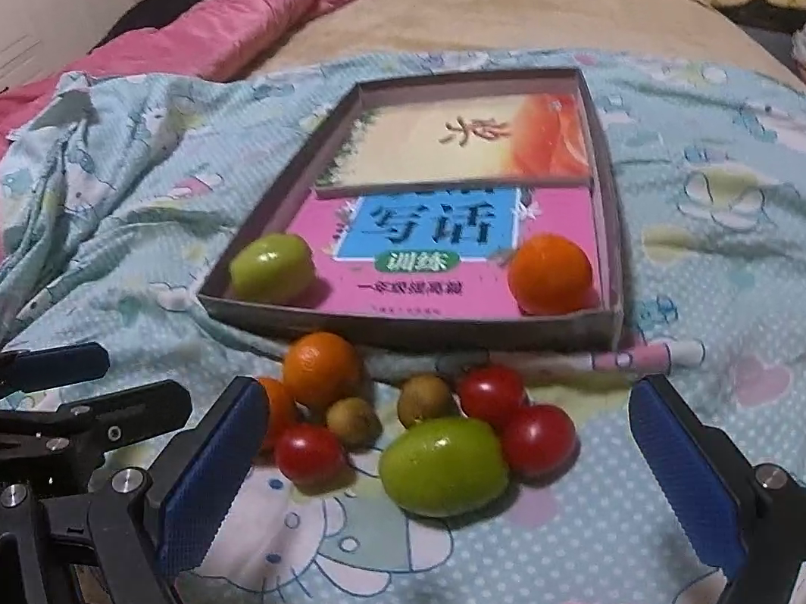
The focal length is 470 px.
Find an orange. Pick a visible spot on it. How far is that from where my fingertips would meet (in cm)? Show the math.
Where the fingertips would meet: pixel (456, 377), depth ~ 12.9 cm
Orange: pixel (548, 274), depth ~ 20.8 cm
Forward = object depth - fingertip depth = 20.8 - 12.9 = 7.9 cm
Right of the fingertips ~ 4.2 cm
Down from the fingertips ~ -2.5 cm
Total distance = sqrt(forward**2 + right**2 + down**2) = sqrt(7.9**2 + 4.2**2 + (-2.5)**2) = 9.3 cm
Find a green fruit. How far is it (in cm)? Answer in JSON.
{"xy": [269, 266], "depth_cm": 23.9}
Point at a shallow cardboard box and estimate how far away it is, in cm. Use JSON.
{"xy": [413, 325], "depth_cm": 20.4}
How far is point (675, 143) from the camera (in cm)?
32.4
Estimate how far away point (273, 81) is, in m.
0.53
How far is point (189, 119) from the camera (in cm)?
50.2
